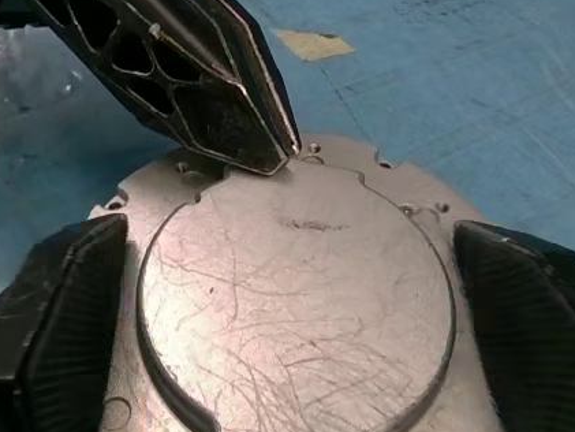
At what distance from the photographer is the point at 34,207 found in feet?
0.510

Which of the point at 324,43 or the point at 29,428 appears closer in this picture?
the point at 29,428

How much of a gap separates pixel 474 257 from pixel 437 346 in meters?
0.018

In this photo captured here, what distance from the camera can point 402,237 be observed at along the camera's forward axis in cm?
10.0

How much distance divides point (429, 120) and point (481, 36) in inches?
2.73

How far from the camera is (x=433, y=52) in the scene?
0.756 ft

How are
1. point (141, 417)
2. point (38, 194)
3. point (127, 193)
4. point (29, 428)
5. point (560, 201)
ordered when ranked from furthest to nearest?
point (560, 201) → point (38, 194) → point (127, 193) → point (141, 417) → point (29, 428)

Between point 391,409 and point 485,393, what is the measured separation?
0.060ft

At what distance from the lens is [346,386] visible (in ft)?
0.268

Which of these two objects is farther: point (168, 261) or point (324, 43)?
point (324, 43)

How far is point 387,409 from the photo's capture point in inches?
3.16

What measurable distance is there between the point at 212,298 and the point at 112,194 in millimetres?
85

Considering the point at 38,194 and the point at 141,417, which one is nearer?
the point at 141,417

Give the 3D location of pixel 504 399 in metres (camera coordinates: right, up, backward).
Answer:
(0.032, -0.028, -0.087)

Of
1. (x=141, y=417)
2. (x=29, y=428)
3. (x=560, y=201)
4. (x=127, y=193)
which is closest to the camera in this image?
(x=29, y=428)

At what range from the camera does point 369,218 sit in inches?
4.02

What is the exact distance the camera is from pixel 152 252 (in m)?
0.095

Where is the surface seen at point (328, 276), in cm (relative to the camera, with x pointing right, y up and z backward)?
(0.7, -1.0, -9.4)

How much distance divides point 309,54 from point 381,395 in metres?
0.166

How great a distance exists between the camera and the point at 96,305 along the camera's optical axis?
0.268ft

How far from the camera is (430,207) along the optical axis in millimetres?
111

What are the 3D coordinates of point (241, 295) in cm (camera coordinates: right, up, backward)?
(-0.8, -1.3, -9.0)
